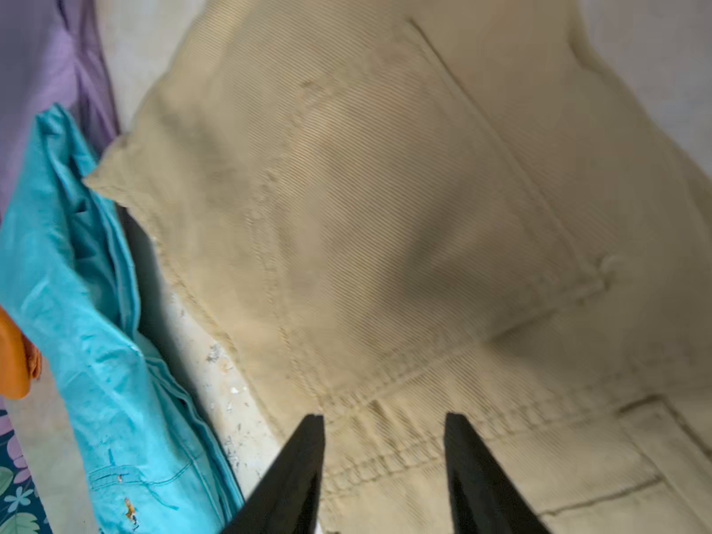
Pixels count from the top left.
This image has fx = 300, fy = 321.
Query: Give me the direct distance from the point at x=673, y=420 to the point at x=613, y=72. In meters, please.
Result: 0.115
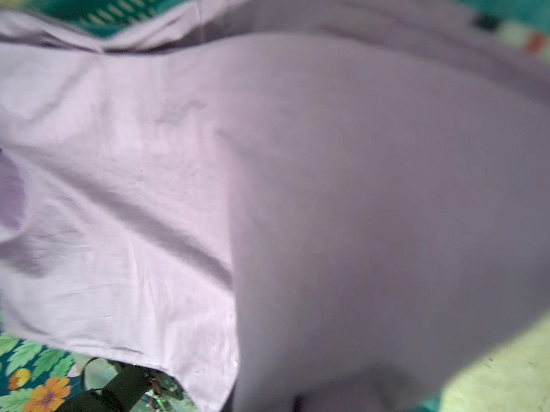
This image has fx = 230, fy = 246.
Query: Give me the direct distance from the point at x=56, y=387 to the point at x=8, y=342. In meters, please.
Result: 0.178
